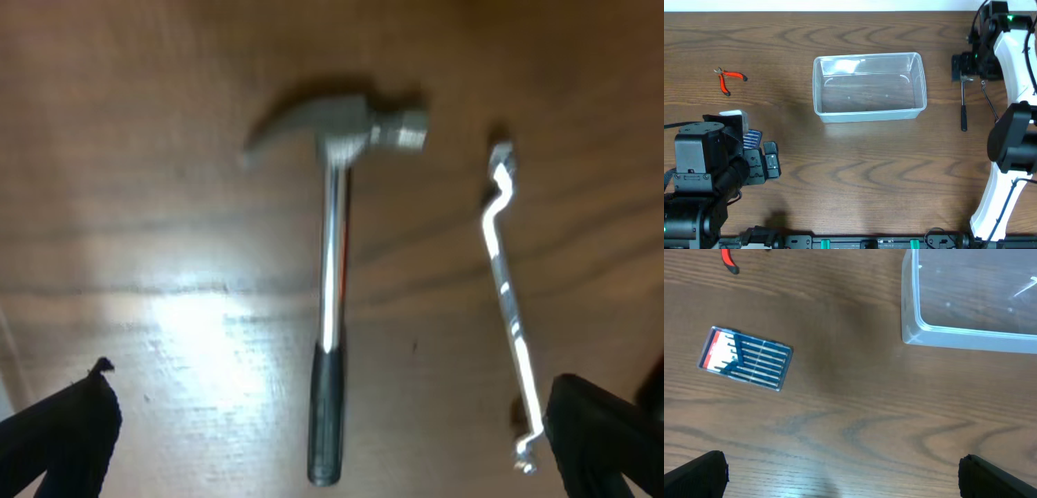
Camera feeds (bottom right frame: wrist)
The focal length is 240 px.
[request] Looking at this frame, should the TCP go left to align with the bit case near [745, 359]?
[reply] Yes
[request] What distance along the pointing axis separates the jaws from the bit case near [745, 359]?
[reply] 27.8 cm
